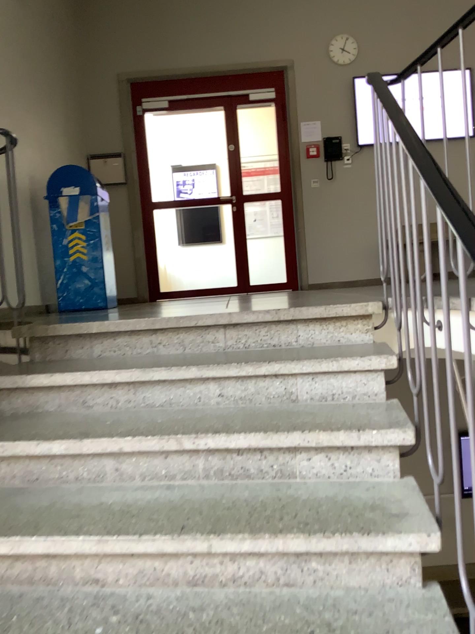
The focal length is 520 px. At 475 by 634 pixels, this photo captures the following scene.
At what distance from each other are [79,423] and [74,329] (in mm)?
734

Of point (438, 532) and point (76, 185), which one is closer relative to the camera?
point (438, 532)

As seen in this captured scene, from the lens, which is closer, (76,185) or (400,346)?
(400,346)

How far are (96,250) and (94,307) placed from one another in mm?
428

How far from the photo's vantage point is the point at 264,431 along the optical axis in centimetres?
167

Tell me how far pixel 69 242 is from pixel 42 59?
1.61 meters

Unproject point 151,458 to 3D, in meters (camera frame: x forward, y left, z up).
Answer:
(1.70, 0.28, -0.48)

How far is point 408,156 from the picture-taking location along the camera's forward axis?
54.4 inches

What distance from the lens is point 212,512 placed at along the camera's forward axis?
1425 millimetres

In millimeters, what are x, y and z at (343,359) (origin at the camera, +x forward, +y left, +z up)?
(1859, -381, -174)

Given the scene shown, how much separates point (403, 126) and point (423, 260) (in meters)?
0.44

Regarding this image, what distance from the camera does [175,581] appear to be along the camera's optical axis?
1347 mm

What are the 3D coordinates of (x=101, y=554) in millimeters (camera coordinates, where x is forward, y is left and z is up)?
(1427, 367, -665)

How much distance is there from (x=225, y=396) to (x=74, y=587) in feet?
2.49

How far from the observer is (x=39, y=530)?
144cm

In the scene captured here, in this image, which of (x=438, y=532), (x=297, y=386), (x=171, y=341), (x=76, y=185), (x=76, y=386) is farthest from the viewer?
(x=76, y=185)

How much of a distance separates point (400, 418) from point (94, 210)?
3.00 m

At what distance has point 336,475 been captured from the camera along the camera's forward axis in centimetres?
156

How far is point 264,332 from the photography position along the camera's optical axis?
2.21 metres

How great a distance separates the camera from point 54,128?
4566 millimetres

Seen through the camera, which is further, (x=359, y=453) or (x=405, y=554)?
(x=359, y=453)

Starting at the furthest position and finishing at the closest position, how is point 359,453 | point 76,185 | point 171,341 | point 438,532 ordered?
1. point 76,185
2. point 171,341
3. point 359,453
4. point 438,532

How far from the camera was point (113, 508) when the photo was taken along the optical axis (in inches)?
58.5
